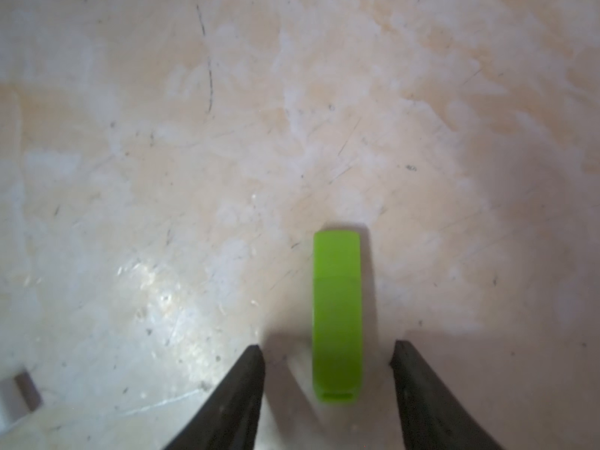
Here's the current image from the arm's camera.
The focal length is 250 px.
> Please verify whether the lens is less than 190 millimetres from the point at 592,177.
yes
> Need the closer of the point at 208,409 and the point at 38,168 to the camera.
the point at 208,409
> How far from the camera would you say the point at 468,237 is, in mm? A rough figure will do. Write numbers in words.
ninety-five millimetres
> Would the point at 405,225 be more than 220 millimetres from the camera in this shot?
no
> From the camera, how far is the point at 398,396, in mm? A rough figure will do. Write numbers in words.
ninety millimetres
